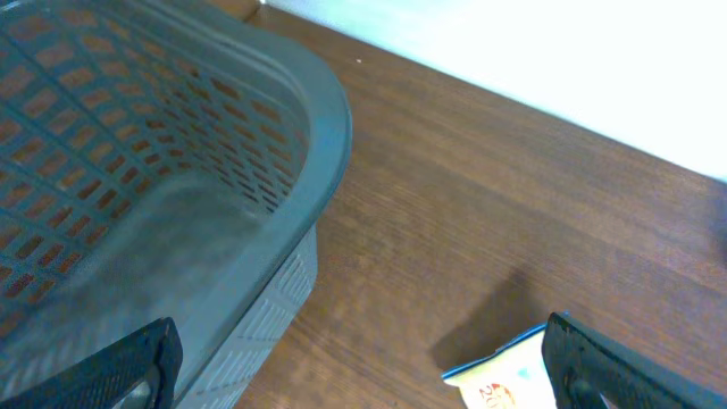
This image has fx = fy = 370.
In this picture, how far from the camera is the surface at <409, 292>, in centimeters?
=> About 42.5 cm
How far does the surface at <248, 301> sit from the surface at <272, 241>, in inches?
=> About 1.0 in
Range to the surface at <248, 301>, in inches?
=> About 5.7 in
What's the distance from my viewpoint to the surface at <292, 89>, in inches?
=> About 7.6 in
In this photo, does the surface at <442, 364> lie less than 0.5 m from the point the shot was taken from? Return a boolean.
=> True
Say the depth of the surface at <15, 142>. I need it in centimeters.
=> About 29.7 cm
